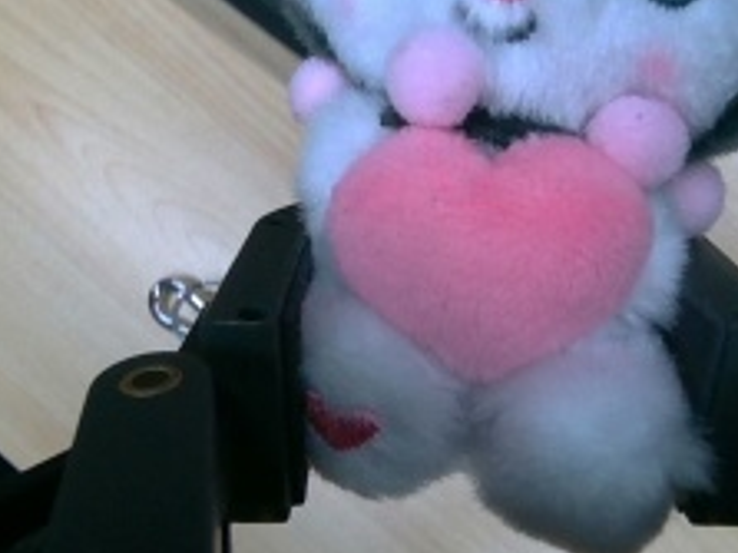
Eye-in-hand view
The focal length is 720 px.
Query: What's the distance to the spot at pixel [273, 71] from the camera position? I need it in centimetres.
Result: 31.5
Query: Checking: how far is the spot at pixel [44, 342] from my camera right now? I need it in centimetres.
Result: 34.3
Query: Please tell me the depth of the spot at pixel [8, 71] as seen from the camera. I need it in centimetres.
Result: 34.2
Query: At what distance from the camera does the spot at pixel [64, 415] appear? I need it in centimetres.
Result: 34.1
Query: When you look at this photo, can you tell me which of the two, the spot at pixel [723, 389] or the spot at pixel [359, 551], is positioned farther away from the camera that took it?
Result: spot at pixel [359, 551]
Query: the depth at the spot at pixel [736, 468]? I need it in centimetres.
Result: 7.3
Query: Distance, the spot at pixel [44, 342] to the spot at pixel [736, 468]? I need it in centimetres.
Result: 32.8
